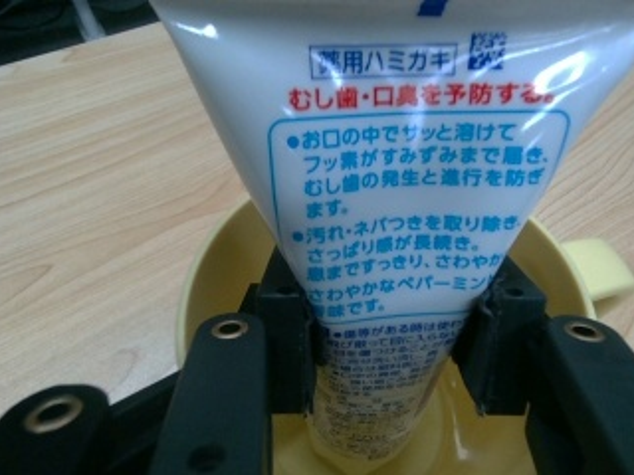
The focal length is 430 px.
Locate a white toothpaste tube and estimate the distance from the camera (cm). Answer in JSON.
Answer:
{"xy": [405, 169], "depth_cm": 5.6}

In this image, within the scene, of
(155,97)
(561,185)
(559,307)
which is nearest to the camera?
(559,307)

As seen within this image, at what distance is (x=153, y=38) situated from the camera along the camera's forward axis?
31.6 cm

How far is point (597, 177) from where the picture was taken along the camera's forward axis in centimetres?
24.5

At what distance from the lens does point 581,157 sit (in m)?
0.254

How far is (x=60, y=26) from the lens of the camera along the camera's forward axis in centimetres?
139.7

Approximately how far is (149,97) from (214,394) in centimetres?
26.5

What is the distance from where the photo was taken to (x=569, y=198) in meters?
0.236

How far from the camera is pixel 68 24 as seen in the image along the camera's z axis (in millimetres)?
1407

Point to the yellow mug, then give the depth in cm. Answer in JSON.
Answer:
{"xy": [216, 268], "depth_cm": 8.6}

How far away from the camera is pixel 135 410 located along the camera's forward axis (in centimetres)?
6.5

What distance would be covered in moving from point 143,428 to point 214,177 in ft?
0.620

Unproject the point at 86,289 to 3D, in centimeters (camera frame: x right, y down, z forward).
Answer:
(-10.6, 2.4, 20.2)

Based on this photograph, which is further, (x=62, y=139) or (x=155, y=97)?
(x=155, y=97)

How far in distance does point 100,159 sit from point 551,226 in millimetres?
252

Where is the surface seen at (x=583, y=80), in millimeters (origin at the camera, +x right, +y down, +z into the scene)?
(32, -19, 50)

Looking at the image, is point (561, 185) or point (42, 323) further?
point (561, 185)

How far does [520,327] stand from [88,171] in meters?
0.240

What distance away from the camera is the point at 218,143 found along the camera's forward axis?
0.257m
